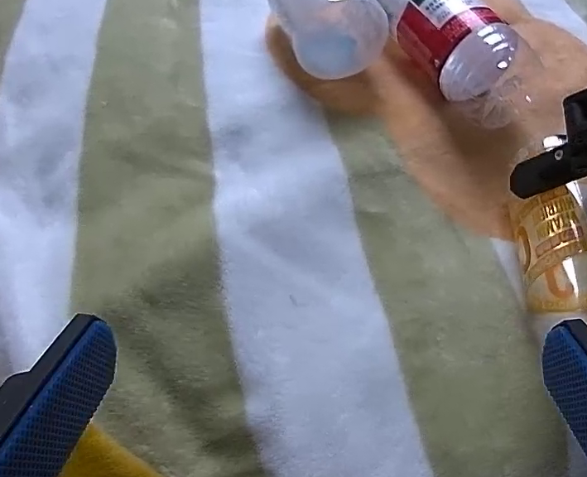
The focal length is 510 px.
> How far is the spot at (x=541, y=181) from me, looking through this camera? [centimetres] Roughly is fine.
22 cm from the camera.
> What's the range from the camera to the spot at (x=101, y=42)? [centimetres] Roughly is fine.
The camera is 31 cm from the spot at (x=101, y=42).
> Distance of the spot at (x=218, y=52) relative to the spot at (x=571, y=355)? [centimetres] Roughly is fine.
Looks like 28 cm.
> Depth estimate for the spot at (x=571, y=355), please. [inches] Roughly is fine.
About 4 in from the camera.
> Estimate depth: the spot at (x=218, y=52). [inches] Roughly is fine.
Its depth is about 12 in.
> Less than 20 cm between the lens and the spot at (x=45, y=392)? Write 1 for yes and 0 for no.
1
